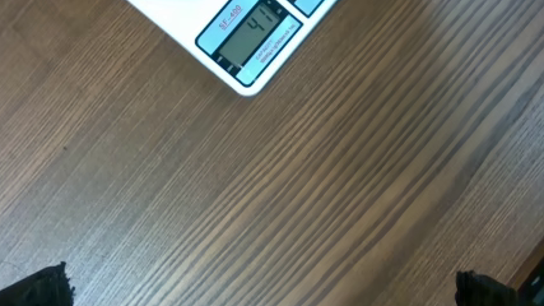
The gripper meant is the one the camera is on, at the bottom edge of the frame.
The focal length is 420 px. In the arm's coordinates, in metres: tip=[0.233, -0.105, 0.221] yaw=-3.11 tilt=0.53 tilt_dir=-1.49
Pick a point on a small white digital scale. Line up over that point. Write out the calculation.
Small white digital scale: pixel (238, 5)
Going straight down, the gripper lands at: (278, 207)
Error right in the image ≈ -0.032 m
Error up in the image ≈ 0.155 m
Image right, in the arm's axes = (cos(yaw), sin(yaw)) = (cos(-3.11), sin(-3.11)) = (-1.000, -0.032)
Image up, in the arm's axes = (-sin(yaw), cos(yaw)) = (0.032, -1.000)
Move = error right × image right + error up × image up = -0.032 × (-1.000, -0.032) + 0.155 × (0.032, -1.000) = (0.037, -0.154) m
Target = tip + move = (0.233, -0.105) + (0.037, -0.154) = (0.270, -0.259) m
Distance to move = √(0.037² + (-0.154)²) = 0.158 m
Lined up before moving (within 0.02 m)? 0.158 ≥ 0.02, so no
